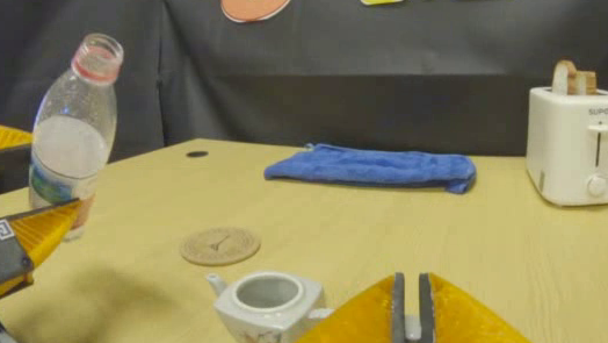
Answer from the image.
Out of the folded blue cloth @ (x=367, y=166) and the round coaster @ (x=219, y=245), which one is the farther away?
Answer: The folded blue cloth, I'd say.
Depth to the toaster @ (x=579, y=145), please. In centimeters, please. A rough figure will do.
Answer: The toaster @ (x=579, y=145) sits about 35 centimetres away.
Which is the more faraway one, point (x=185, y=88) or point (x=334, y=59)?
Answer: Point (x=185, y=88) is the more distant one.
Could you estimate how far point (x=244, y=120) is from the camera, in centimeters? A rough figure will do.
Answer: It's about 98 centimetres away.
